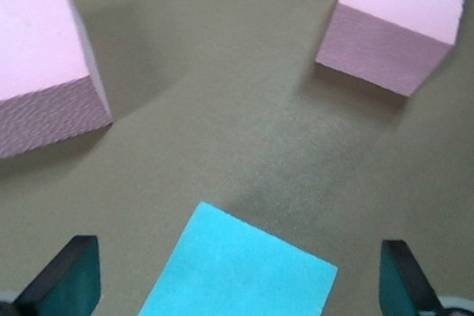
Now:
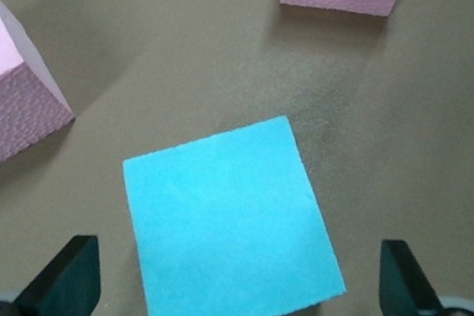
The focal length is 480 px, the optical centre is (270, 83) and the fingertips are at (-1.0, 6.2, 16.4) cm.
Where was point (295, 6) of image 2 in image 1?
[328, 68]
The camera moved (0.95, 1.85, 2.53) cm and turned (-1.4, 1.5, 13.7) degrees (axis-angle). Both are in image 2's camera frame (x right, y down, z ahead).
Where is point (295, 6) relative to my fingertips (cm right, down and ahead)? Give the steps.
Same point in image 1: (328, 68)
Lens distortion: small
With the camera's turn undone = (328, 68) rotated by (1.4, -1.5, -13.7) degrees = (309, 45)
Parallax in y = 45 - 6 = 39 px
Pixels from centre = 45 - 83 = -38 px
Depth = (focal length * move down - pixels from centre * move ahead) / parallax = (480 * 1.85 - (-38) * 2.53) / 39 = (888 - (-96.14)) / 39 = 984.14 / 39 = 25.2 cm
Right of the camera = (x - centre x) * depth / focal length = (295 - 270) * 25.2 / 480 = 1.3 cm
Down from the camera = (y - centre y) * depth / focal length = (6 - 83) * 25.2 / 480 = -4.0 cm
From the fingertips = (right, down, depth) - fingertips = (1.3, -4.0, 25.2) - (-1.0, 6.2, 16.4) = (2.3, -10.2, 8.8) cm
Would closing now pinch that exact spot? no
